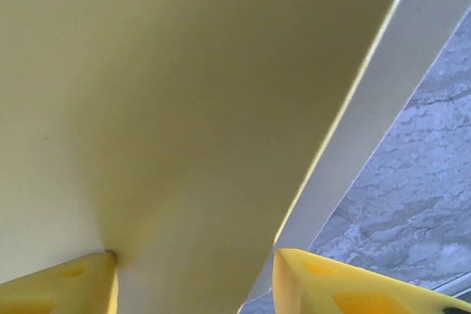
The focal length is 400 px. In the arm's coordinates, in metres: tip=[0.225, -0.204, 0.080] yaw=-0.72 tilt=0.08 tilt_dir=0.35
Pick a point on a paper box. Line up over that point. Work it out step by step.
Paper box: pixel (113, 63)
Spot straight below the gripper: (193, 268)
Error right in the image: about -0.014 m
Error up in the image: about 0.051 m
Image right, in the arm's axes = (cos(yaw), sin(yaw)) = (cos(-0.72), sin(-0.72)) = (0.752, -0.659)
Image up, in the arm's axes = (-sin(yaw), cos(yaw)) = (0.659, 0.752)
Move = error right * image right + error up * image up = -0.014 * (0.752, -0.659) + 0.051 * (0.659, 0.752) = (0.023, 0.048) m
Target = tip + move = (0.225, -0.204) + (0.023, 0.048) = (0.248, -0.156) m
Length of the move = sqrt(0.023^2 + 0.048^2) = 0.053 m
Lined up already (within 0.02 m)? 0.053 >= 0.02, so no
